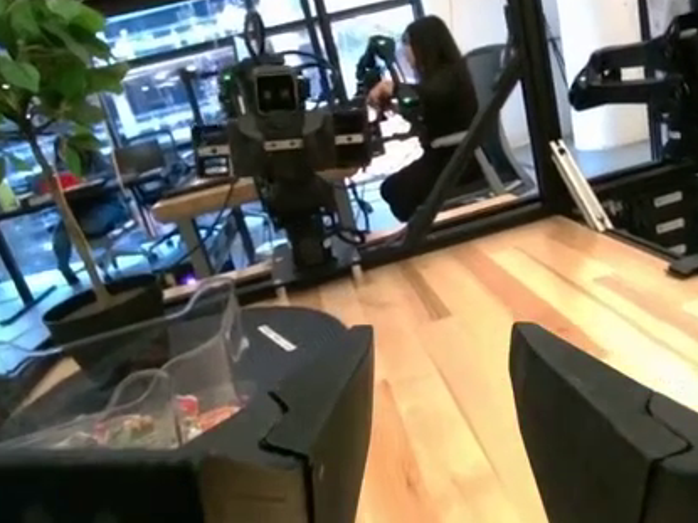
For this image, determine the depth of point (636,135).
144.8 inches

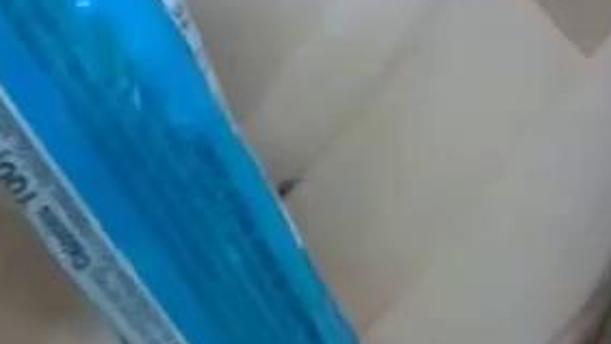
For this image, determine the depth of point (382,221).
5.0 inches

